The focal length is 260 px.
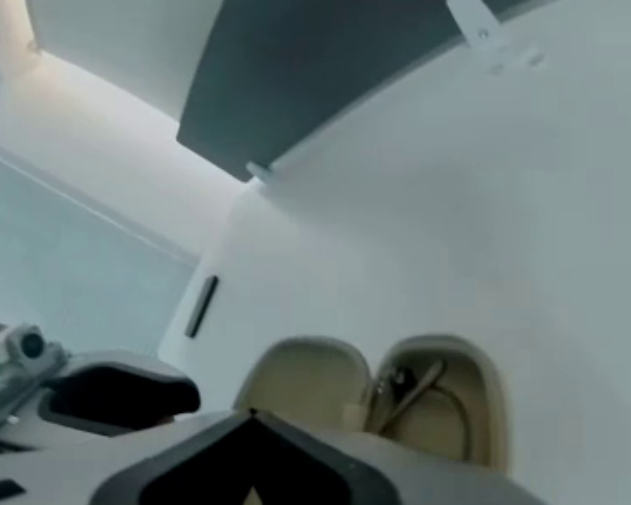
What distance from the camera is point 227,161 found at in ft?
2.168

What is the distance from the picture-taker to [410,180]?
244mm

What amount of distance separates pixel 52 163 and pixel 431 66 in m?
1.068

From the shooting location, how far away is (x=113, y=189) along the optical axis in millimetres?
716

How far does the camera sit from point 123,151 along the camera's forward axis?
0.734m

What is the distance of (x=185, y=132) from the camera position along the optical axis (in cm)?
57.4

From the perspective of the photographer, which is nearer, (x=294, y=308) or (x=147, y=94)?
(x=294, y=308)

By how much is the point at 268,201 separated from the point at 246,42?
297 mm

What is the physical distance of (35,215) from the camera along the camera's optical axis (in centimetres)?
55.8

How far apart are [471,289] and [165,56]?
0.854 metres

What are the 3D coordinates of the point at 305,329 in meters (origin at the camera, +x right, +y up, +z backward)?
(-0.009, -0.076, -0.253)

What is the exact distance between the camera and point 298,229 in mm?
373

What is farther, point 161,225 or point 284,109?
point 161,225

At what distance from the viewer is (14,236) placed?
0.510 metres

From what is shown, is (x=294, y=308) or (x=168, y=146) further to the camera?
(x=168, y=146)

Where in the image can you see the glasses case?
[310, 379]

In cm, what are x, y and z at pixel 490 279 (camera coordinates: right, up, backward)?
(10.6, -1.4, -14.9)
